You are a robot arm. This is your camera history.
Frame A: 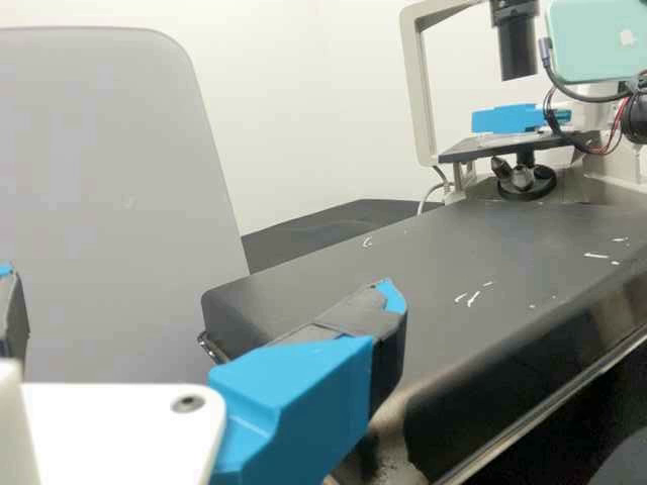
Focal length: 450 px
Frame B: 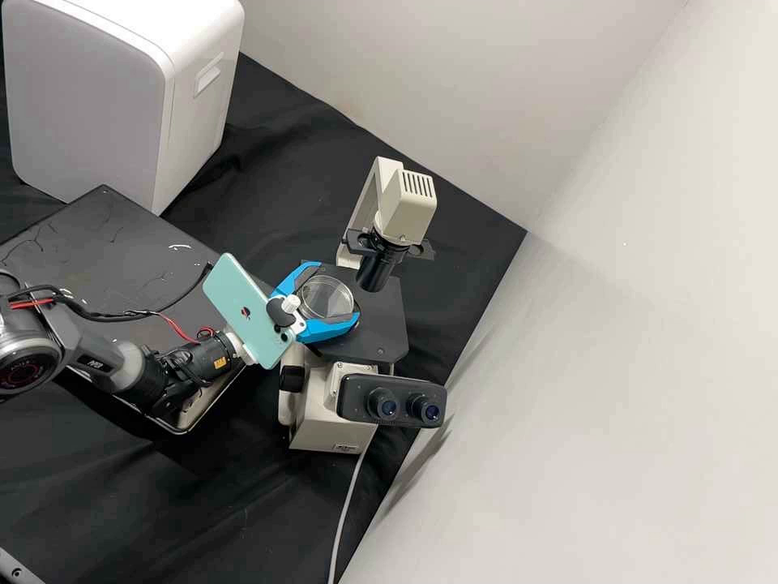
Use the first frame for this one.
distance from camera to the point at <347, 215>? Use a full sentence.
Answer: Seen from the camera, the point at <347, 215> lies at a depth of 1.35 m.
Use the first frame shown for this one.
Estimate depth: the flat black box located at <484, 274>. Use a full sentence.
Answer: In camera coordinates, the flat black box located at <484, 274> has a depth of 0.33 m.
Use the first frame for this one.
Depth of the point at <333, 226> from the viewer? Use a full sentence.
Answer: The point at <333, 226> sits 1.25 m from the camera.
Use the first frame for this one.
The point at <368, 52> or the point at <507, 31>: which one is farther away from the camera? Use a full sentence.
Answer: For the point at <368, 52> versus the point at <507, 31>, the deeper object is the point at <368, 52>.
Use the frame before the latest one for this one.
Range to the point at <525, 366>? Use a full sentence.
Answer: The distance from the camera to the point at <525, 366> is 0.24 m.
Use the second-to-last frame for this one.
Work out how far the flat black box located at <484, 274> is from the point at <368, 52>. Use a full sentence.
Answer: The point at <368, 52> lies at a distance from the flat black box located at <484, 274> of about 1.16 m.
